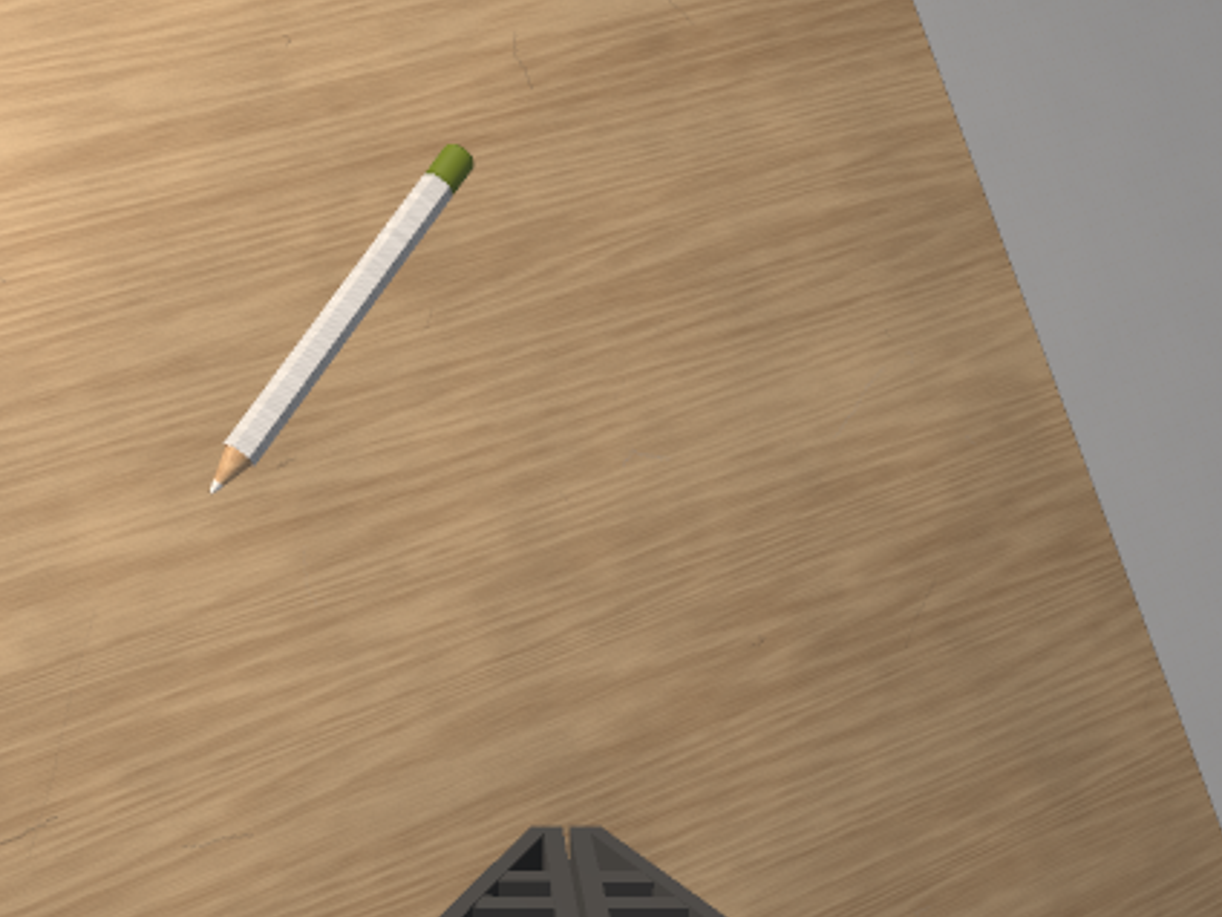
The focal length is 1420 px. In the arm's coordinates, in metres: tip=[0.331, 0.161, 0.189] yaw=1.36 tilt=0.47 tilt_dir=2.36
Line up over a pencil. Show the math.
Pencil: pixel (341, 315)
Going straight down, the gripper lands at: (248, 762)
Offset right in the image ≈ 0.022 m
Offset up in the image ≈ 0.118 m
Image right, in the arm's axes = (cos(yaw), sin(yaw)) = (cos(1.36), sin(1.36)) = (0.209, 0.978)
Image up, in the arm's axes = (-sin(yaw), cos(yaw)) = (-0.978, 0.209)
Move = offset right × image right + offset up × image up = 0.022 × (0.209, 0.978) + 0.118 × (-0.978, 0.209) = (-0.111, 0.046) m
Goal = tip + move = (0.331, 0.161) + (-0.111, 0.046) = (0.220, 0.207) m
Distance to move = √((-0.111)² + 0.046²) = 0.120 m
Lined up before moving (within 0.02 m)? 0.120 ≥ 0.02, so no
